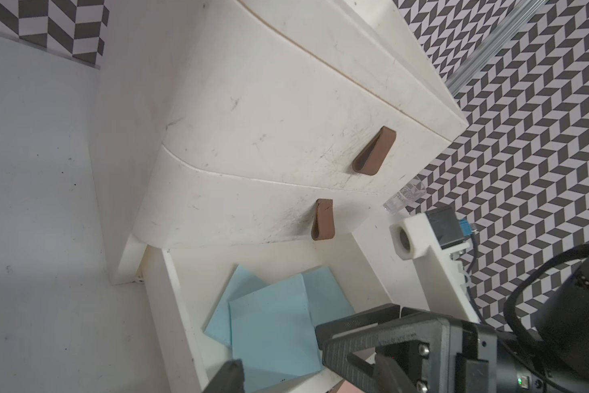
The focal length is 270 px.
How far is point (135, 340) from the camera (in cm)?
21.8
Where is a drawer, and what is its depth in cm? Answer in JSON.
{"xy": [271, 117], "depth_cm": 14.4}
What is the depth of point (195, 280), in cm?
27.6
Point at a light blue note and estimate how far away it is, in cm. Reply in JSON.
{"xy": [244, 282], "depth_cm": 30.5}
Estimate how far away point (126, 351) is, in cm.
21.0
